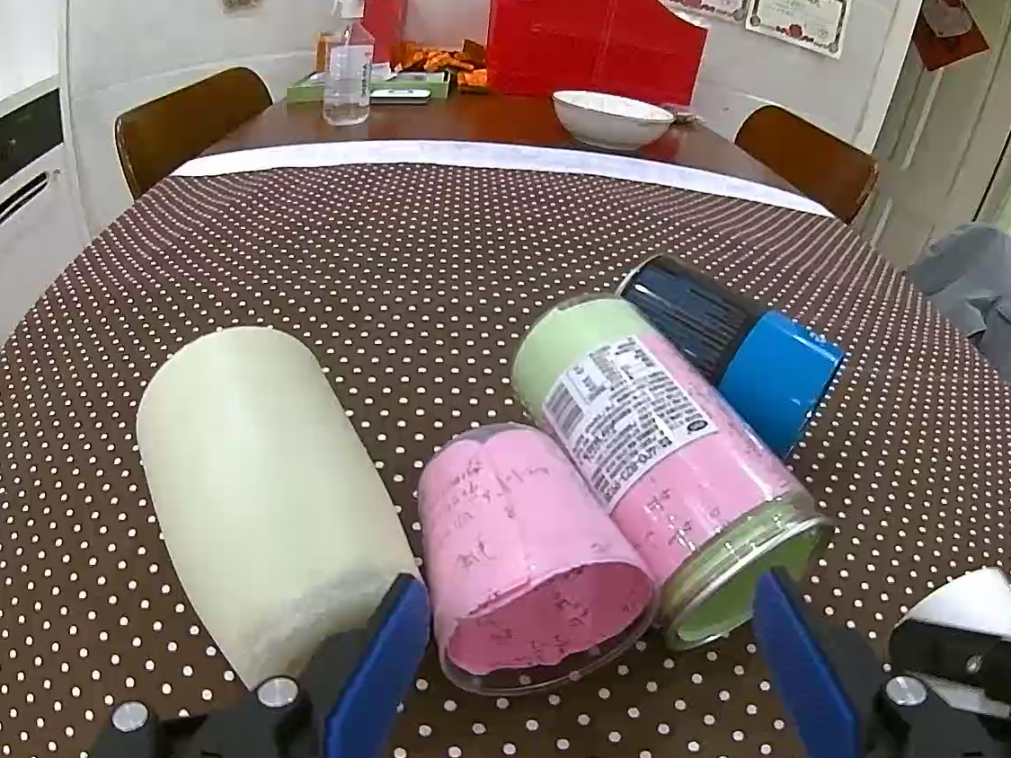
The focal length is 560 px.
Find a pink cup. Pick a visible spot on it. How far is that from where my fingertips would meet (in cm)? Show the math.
Where the fingertips would meet: pixel (586, 583), depth ≈ 13.1 cm
Pink cup: pixel (530, 556), depth ≈ 13.4 cm
Forward = object depth - fingertip depth = 13.4 - 13.1 = 0.3 cm
Right of the fingertips ≈ -1.4 cm
Down from the fingertips ≈ -0.6 cm
Straight-line distance = √(forward² + right² + down²) = √(0.3² + (-1.4)² + (-0.6)²) = 1.6 cm
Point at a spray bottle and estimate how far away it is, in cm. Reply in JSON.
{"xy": [348, 62], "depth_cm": 57.3}
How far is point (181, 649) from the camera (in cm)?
14.7
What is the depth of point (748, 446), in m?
0.176
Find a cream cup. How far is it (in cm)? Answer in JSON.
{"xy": [270, 484], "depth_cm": 12.9}
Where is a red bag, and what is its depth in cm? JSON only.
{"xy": [593, 35], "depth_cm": 83.3}
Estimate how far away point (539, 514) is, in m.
0.147
